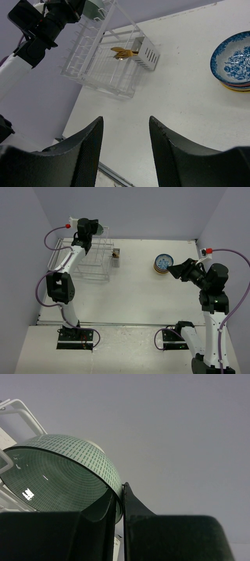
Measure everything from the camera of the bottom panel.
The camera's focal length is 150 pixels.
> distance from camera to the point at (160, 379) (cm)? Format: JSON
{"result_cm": 22.9}
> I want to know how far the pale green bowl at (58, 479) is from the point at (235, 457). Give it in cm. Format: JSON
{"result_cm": 34.2}
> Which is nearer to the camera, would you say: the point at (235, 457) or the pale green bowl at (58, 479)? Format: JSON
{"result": "pale green bowl at (58, 479)"}
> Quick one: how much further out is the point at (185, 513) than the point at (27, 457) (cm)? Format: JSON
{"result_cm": 39.7}
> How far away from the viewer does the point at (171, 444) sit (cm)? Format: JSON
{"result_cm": 31.7}
